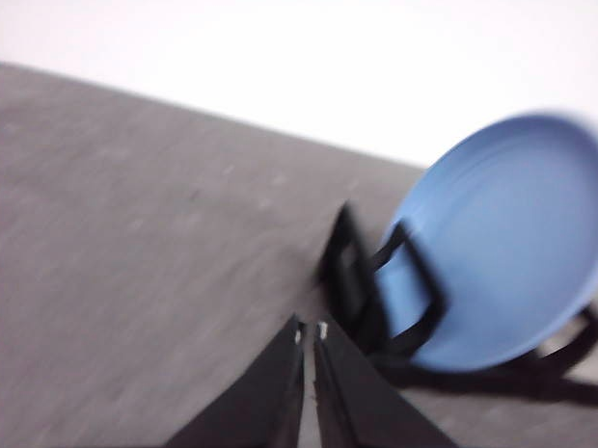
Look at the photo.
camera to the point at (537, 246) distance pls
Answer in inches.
11.8 inches.
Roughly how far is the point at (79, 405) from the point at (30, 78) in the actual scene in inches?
22.0 inches.
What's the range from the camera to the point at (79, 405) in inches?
9.5 inches.
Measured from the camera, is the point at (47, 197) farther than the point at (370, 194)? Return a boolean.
False
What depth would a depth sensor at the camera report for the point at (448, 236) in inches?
15.0 inches.
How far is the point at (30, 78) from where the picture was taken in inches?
24.9 inches.
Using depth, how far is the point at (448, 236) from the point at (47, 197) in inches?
14.1 inches.
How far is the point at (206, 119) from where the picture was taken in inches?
27.0 inches.
